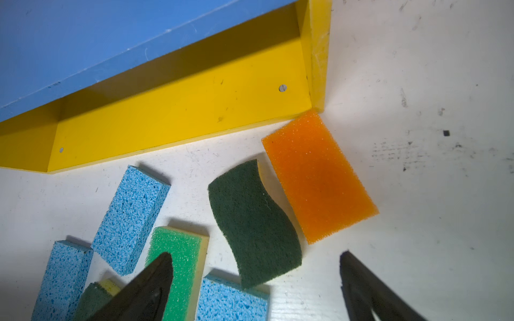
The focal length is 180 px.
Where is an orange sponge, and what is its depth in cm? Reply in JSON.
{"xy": [331, 202], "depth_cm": 17.1}
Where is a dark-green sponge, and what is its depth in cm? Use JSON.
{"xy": [254, 223], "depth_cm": 18.3}
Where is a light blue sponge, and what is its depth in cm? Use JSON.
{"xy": [129, 218], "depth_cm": 24.8}
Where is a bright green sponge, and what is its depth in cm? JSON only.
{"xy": [184, 244], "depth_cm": 20.8}
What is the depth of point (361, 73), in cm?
20.9
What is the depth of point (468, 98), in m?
0.172
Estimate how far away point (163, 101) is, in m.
0.284
